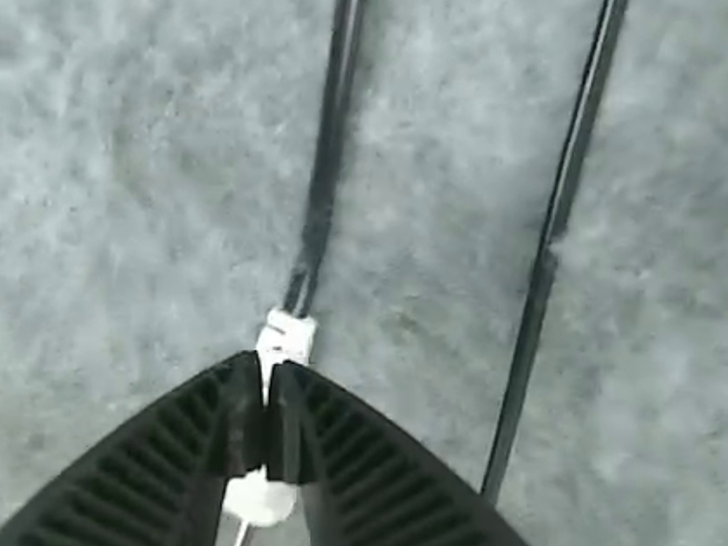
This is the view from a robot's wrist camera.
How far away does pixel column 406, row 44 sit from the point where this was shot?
roughly 13.8 cm
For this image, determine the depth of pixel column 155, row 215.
roughly 14.4 cm
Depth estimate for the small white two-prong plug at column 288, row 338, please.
roughly 15.4 cm
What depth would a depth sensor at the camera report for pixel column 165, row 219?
roughly 14.4 cm
